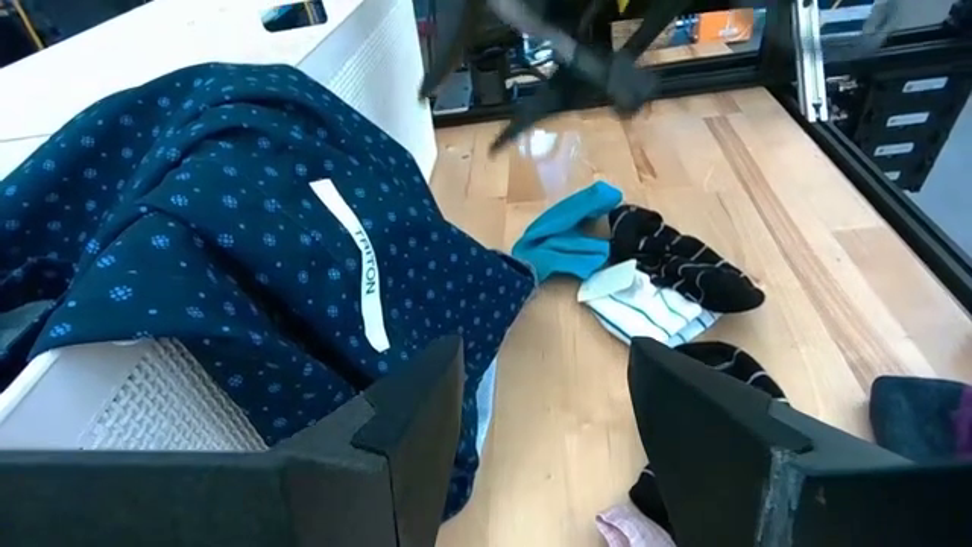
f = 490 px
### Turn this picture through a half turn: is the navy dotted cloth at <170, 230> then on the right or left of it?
right

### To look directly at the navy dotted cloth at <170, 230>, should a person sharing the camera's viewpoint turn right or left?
left

